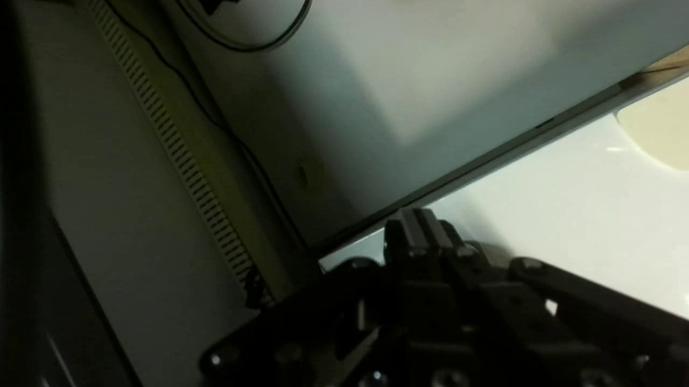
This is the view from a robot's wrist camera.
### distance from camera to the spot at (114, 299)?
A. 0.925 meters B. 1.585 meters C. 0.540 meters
C

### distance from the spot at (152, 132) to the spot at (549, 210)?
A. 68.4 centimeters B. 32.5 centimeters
A

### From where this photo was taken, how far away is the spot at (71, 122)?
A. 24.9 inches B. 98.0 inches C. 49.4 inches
A

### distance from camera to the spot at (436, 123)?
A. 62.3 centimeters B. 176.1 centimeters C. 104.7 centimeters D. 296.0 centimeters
A

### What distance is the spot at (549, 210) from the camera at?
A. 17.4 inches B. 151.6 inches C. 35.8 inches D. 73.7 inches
A

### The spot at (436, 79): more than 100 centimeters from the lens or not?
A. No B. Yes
A

